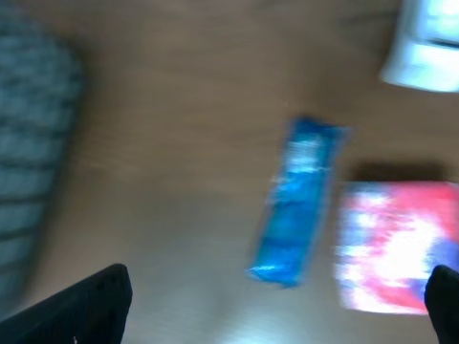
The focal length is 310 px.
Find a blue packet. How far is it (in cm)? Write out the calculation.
Location: (296, 204)
Opposite edges: (273, 282), (322, 123)
Span in pixels = sqrt((322 - 273)^2 + (282 - 123)^2) = 166 px
Real span: about 19.3 cm
Distance from the camera = focal length * real span / span in pixels = 310 * 19.3 / 166 = 36.0 cm
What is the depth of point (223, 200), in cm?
38.0
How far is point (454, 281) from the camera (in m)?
0.082
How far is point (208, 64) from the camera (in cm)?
39.7
